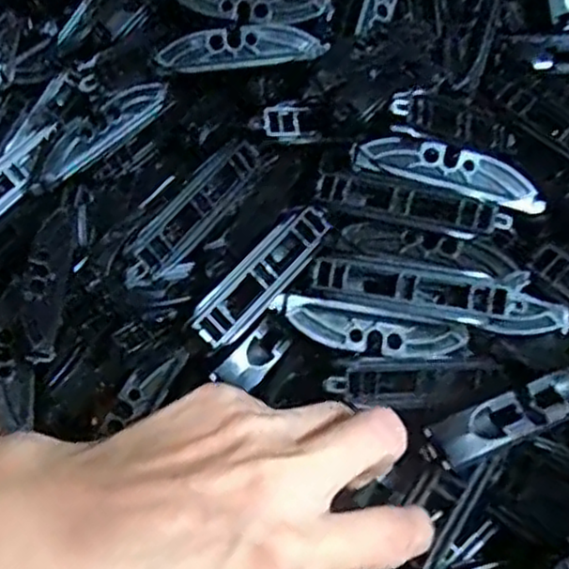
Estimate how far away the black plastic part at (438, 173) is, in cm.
30.7
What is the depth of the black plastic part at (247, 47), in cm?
33.6
